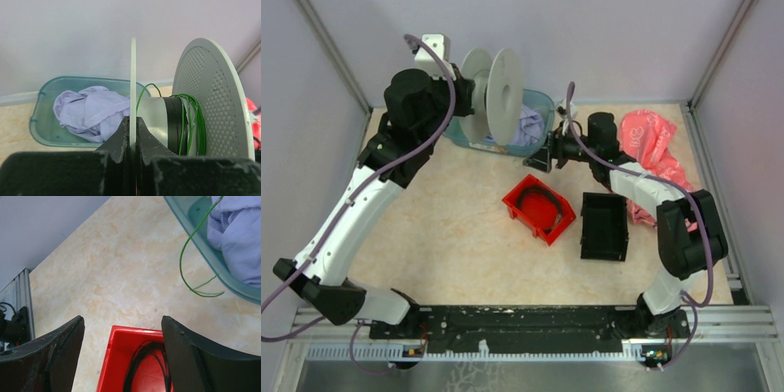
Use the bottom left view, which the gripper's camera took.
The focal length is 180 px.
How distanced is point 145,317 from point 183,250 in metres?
0.17

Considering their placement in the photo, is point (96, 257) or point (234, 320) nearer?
point (234, 320)

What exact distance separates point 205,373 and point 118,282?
38.1 cm

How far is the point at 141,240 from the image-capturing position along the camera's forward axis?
18.14 inches

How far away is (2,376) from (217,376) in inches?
2.71

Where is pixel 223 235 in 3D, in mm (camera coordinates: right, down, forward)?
(157, -99, 299)

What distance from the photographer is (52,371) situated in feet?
0.28

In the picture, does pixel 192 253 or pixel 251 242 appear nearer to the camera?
pixel 251 242

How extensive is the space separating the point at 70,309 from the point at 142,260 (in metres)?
0.24

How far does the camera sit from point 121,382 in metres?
0.30

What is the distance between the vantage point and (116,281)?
0.45 meters

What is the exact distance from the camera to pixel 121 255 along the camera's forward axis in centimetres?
47.6

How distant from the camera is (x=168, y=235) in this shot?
422 mm

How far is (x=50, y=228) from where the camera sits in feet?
2.18

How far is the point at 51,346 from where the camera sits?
84 millimetres

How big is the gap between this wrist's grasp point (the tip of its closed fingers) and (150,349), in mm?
184

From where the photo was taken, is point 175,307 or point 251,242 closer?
point 251,242

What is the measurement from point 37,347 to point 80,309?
397 millimetres

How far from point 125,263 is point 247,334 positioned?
30.3 cm

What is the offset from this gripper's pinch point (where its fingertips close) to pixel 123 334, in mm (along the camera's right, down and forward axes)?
(-6, 44, 136)

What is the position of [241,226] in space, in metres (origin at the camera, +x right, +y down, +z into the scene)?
(0.173, -0.105, 0.276)

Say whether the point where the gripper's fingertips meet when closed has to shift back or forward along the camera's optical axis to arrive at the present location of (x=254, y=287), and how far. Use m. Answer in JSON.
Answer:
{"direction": "forward", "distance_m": 0.062}

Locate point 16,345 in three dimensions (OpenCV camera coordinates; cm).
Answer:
(-33.8, 15.1, 51.4)

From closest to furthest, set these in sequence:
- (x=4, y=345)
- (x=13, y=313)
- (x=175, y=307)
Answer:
(x=175, y=307) < (x=4, y=345) < (x=13, y=313)

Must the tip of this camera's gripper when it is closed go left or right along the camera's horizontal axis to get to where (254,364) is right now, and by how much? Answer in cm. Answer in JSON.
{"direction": "right", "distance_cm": 3.7}

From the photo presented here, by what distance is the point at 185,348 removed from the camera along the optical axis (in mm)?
93

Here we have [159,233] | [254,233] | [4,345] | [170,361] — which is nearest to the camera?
[170,361]
